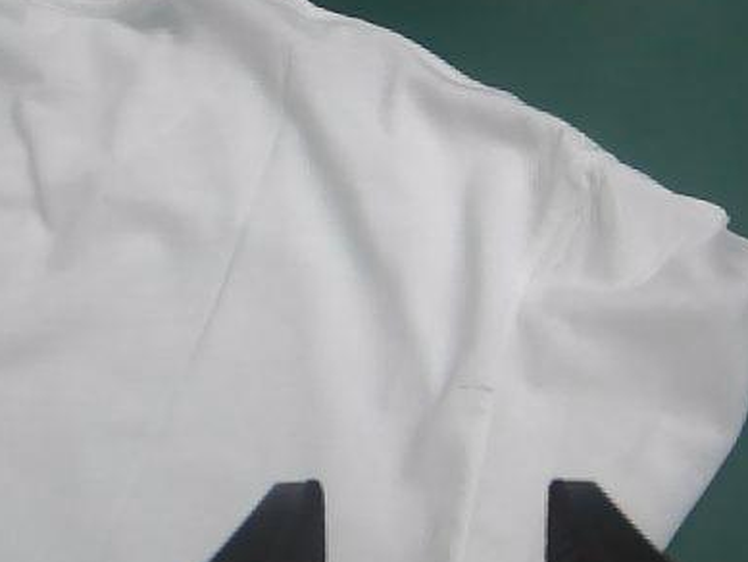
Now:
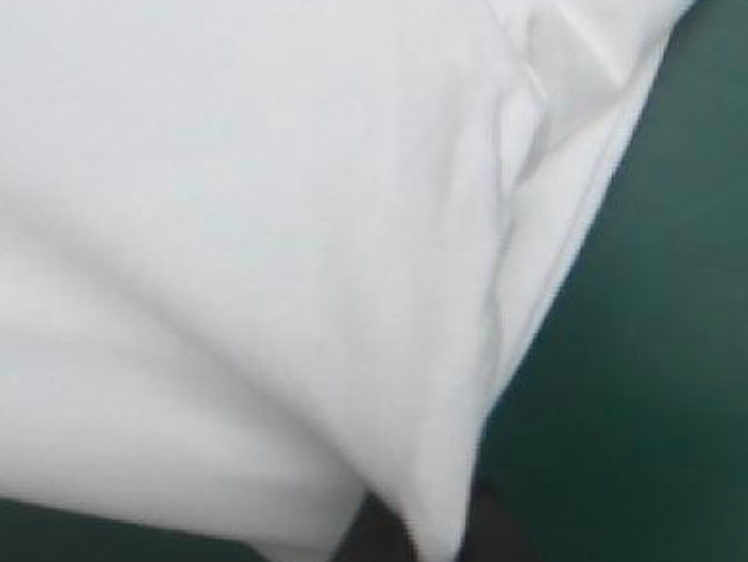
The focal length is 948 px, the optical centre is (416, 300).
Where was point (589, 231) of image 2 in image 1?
out of view
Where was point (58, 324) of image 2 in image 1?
out of view
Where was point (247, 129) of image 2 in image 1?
out of view
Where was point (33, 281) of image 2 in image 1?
out of view
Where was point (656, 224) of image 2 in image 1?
out of view
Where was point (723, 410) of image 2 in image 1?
out of view
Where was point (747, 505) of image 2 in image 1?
out of view
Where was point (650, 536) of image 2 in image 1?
out of view
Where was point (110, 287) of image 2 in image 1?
out of view
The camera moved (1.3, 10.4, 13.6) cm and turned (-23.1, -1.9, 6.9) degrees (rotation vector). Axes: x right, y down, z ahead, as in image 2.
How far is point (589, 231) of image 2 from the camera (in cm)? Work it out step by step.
Same point in image 1: out of view, so can't triangulate
Depth ≈ 18.9 cm
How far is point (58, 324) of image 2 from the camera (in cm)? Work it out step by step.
Same point in image 1: out of view, so can't triangulate
Depth ≈ 18.1 cm
